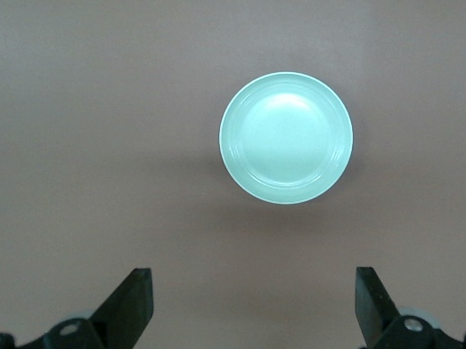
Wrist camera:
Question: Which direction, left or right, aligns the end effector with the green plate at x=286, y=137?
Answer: right

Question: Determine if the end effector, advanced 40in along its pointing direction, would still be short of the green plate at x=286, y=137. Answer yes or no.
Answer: No

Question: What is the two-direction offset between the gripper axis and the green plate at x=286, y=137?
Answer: Right: 1.0in, up: 1.6in

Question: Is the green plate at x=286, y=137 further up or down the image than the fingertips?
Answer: Up

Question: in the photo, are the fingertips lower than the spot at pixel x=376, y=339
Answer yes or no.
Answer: No

